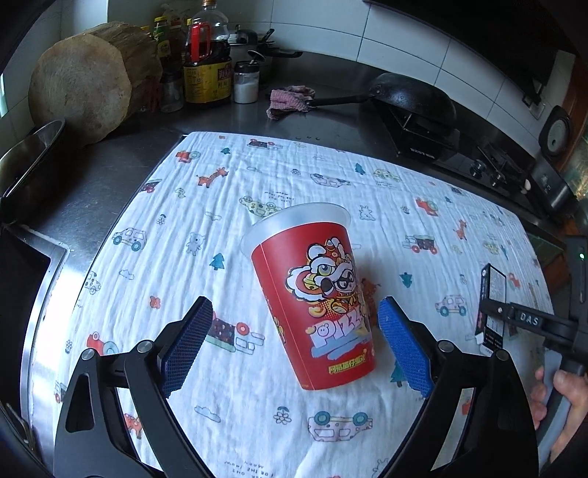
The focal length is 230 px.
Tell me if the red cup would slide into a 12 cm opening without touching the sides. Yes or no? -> yes
